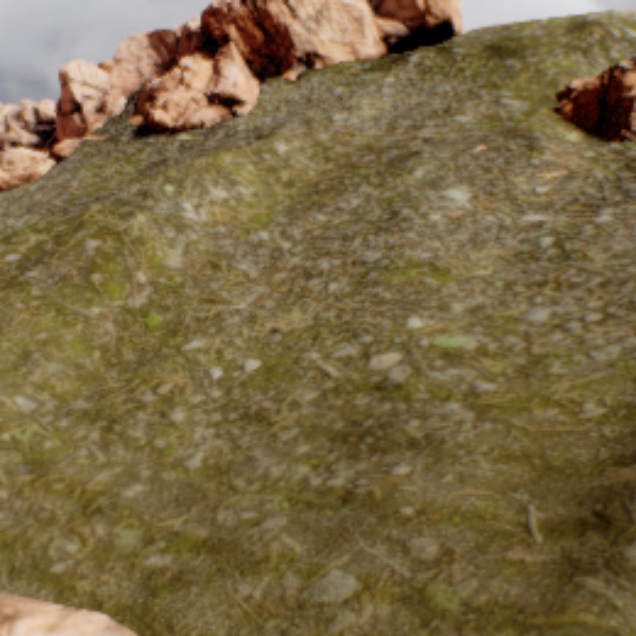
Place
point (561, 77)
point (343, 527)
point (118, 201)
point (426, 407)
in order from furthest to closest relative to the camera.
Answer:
point (561, 77)
point (118, 201)
point (426, 407)
point (343, 527)

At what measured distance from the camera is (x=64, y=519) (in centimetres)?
2393

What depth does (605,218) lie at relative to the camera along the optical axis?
40433 millimetres

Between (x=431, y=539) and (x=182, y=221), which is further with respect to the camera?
(x=182, y=221)

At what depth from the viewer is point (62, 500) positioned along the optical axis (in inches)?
984

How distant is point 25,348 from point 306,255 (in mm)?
15937

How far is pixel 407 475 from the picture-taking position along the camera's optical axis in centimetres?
2317

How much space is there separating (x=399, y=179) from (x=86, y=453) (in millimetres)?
29197

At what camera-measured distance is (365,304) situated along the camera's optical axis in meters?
35.8

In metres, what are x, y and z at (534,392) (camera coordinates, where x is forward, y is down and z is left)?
(26.45, 2.40, -6.75)

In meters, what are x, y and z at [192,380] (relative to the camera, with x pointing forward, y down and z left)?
(32.10, 2.59, 5.35)

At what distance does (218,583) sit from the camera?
787 inches

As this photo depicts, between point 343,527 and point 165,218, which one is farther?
point 165,218

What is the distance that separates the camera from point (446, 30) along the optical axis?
3211 inches

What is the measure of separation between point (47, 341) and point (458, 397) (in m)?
18.2

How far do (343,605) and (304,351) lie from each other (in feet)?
52.2

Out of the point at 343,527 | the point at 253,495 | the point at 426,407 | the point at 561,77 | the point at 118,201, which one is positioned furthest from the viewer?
the point at 561,77

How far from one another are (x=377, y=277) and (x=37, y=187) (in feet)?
145

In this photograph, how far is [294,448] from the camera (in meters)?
26.3

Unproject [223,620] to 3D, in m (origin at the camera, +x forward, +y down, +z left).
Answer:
(18.52, 7.19, 2.32)

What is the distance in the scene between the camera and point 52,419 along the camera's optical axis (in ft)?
96.9

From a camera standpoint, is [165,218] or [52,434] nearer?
[52,434]

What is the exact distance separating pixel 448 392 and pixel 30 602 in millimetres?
15616
